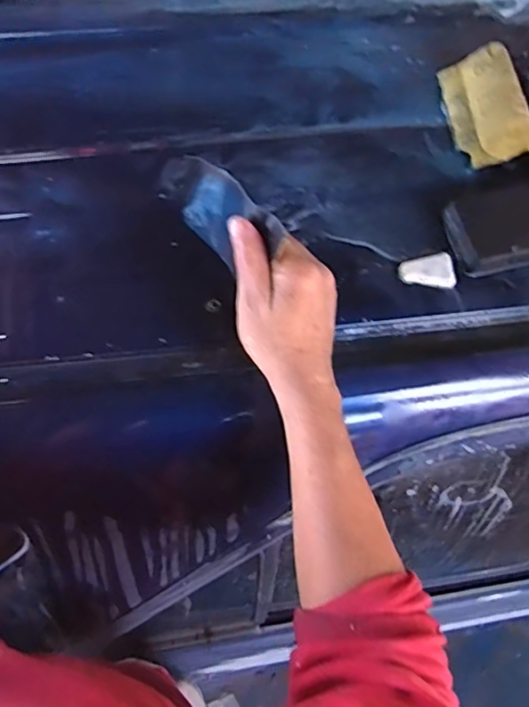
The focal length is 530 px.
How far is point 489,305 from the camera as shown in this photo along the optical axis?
1.768 feet

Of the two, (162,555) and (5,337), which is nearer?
(5,337)

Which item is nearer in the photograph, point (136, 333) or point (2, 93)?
point (136, 333)

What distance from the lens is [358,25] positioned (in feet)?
2.20

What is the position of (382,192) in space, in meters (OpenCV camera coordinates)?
(0.116, -0.160, 0.562)

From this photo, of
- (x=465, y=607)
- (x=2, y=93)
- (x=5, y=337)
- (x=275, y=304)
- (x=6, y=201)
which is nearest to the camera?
(x=275, y=304)

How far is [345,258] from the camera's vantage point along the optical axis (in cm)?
52.7

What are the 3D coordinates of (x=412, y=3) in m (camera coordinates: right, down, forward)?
(0.178, -0.428, 0.706)

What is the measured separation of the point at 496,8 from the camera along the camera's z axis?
726 mm

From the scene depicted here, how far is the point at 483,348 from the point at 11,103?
54.5 centimetres

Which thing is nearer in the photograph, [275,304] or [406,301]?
[275,304]

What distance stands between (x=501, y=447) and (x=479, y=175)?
0.28 m

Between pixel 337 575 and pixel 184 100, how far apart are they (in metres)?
0.49

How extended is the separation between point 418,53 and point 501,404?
42.6 cm

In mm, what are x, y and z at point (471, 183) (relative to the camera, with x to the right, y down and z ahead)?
(206, -170, 574)

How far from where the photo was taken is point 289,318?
0.39 metres

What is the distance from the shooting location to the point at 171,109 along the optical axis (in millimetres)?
576

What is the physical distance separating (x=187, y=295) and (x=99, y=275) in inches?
3.25

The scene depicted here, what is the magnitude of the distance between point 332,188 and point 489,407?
0.857ft

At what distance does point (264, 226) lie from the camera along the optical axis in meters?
0.40

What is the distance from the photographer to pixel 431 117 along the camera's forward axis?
62.5 centimetres

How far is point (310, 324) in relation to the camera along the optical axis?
39.2cm

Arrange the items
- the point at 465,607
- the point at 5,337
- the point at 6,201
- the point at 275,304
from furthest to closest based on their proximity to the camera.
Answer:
the point at 465,607 > the point at 6,201 > the point at 5,337 > the point at 275,304
